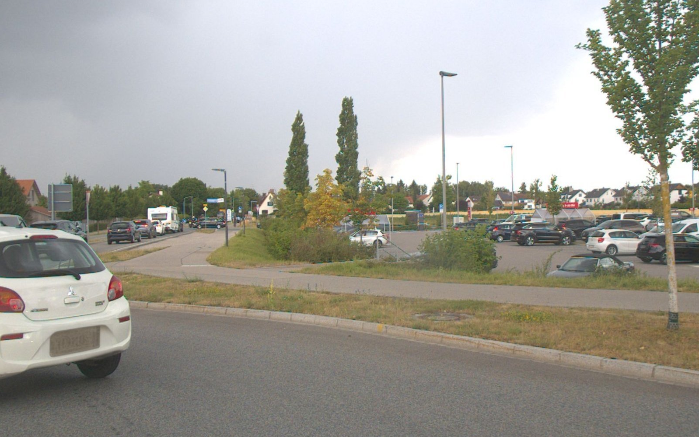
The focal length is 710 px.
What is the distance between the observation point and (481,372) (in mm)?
7167

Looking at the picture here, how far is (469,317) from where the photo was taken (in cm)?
1089

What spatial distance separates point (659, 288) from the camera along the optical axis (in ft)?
46.2

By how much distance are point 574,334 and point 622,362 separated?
5.30 ft

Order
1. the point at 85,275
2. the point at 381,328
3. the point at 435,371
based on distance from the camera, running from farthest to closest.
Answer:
the point at 381,328 > the point at 435,371 > the point at 85,275

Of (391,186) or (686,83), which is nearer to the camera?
(686,83)

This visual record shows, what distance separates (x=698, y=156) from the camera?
1663 centimetres

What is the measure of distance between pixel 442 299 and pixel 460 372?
17.8ft

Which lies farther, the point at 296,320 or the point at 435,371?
the point at 296,320

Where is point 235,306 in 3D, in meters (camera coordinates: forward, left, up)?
(12.69, 2.03, -1.50)

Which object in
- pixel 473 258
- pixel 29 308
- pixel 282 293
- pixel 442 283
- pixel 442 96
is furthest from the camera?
pixel 442 96

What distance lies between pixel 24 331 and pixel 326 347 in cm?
394

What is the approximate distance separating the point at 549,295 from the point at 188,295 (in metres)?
7.12

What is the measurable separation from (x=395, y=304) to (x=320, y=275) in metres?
6.99

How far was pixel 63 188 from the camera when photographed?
77239 mm

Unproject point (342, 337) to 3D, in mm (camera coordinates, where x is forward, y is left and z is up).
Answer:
(9630, 99, -1550)

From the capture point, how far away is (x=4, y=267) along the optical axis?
5.92 m

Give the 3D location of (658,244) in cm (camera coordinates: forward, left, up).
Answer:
(3433, -1506, -122)

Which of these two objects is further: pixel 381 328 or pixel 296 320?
pixel 296 320

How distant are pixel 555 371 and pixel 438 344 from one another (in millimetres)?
2044

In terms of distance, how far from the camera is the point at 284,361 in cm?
797

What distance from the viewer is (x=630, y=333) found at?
9017 millimetres

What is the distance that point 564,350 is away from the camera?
311 inches
